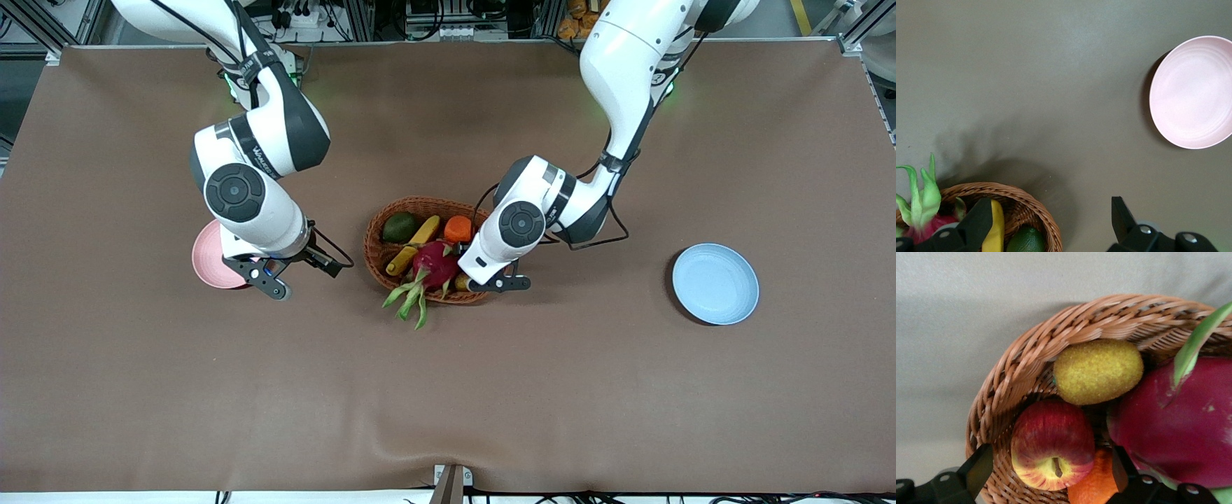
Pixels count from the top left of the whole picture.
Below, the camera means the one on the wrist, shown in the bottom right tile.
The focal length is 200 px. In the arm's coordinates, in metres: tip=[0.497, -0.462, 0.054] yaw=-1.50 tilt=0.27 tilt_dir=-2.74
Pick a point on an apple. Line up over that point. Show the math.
Apple: pixel (1052, 444)
Going straight down, the gripper lands at: (1052, 457)
Error right in the picture ≈ 0.000 m
Error up in the picture ≈ 0.023 m
Picture right, in the arm's axes = (cos(yaw), sin(yaw)) = (cos(-1.50), sin(-1.50)) = (0.071, -0.997)
Picture up, in the arm's axes = (-sin(yaw), cos(yaw)) = (0.997, 0.071)
Move = error right × picture right + error up × picture up = 0.000 × (0.071, -0.997) + 0.023 × (0.997, 0.071) = (0.023, 0.002) m
New position = tip + move = (0.497, -0.462) + (0.023, 0.002) = (0.520, -0.460) m
Distance to move = √(0.023² + 0.002²) = 0.023 m
Lined up before moving (within 0.02 m)? 0.023 ≥ 0.02, so no
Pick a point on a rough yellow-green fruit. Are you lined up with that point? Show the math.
Rough yellow-green fruit: pixel (1097, 371)
Going straight down, the gripper lands at: (1052, 457)
Error right in the picture ≈ 0.032 m
Error up in the picture ≈ 0.074 m
Picture right, in the arm's axes = (cos(yaw), sin(yaw)) = (cos(-1.50), sin(-1.50)) = (0.071, -0.997)
Picture up, in the arm's axes = (-sin(yaw), cos(yaw)) = (0.997, 0.071)
Move = error right × picture right + error up × picture up = 0.032 × (0.071, -0.997) + 0.074 × (0.997, 0.071) = (0.076, -0.027) m
New position = tip + move = (0.497, -0.462) + (0.076, -0.027) = (0.573, -0.489) m
Distance to move = √(0.076² + (-0.027)²) = 0.081 m
Lined up (within 0.02 m)? 0.081 ≥ 0.02, so no
